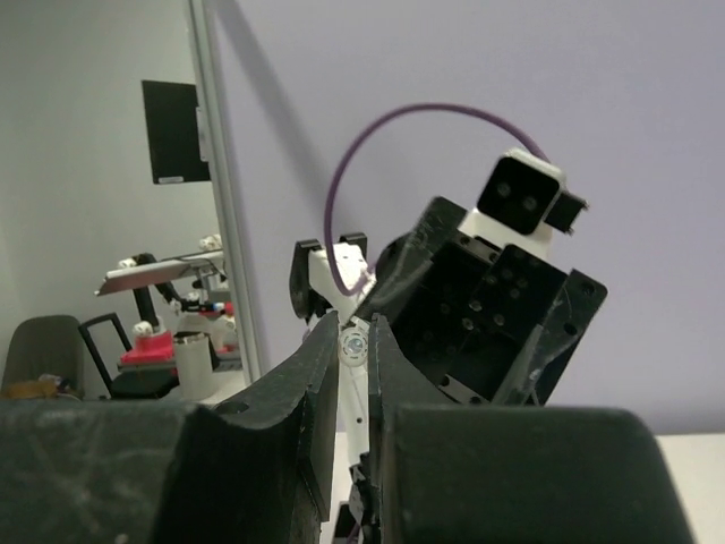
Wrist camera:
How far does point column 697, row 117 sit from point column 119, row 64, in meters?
2.314
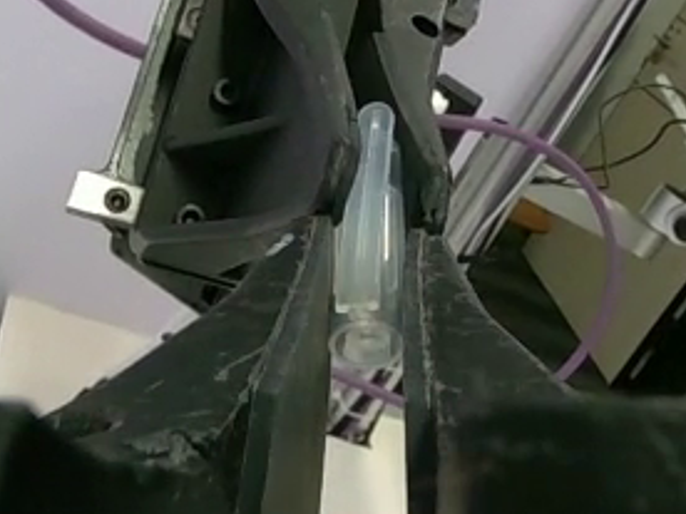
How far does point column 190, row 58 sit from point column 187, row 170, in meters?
0.026
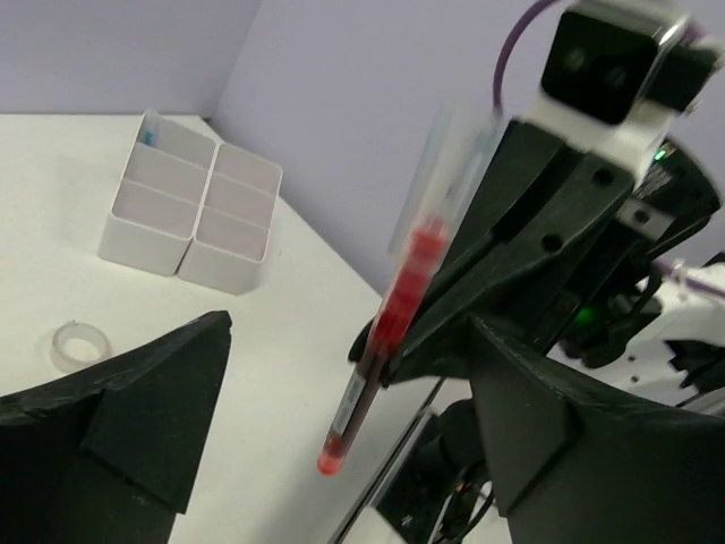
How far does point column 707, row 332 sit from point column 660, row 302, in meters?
0.099
